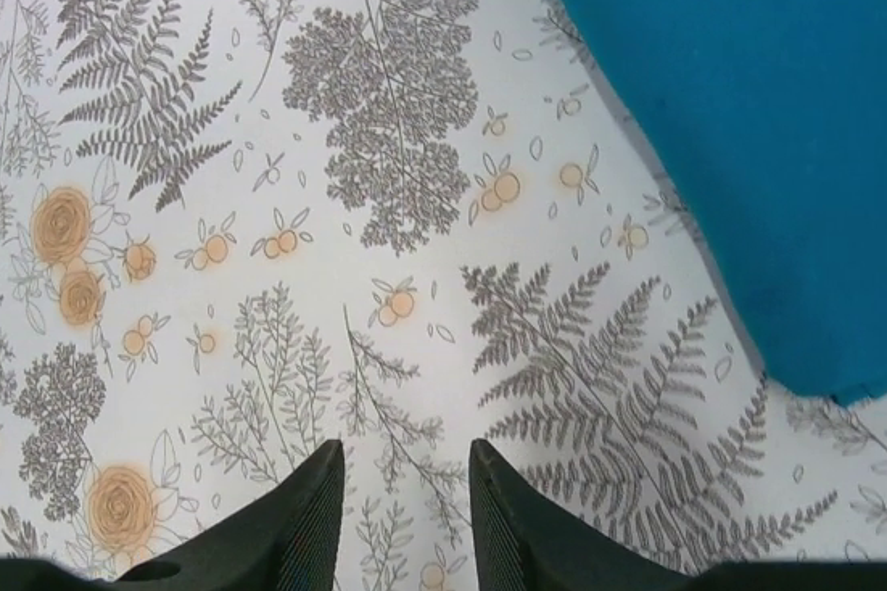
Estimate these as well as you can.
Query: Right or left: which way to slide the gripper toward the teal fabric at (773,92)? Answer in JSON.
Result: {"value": "right"}
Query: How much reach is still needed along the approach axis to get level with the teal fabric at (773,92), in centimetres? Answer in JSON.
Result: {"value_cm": 11.3}
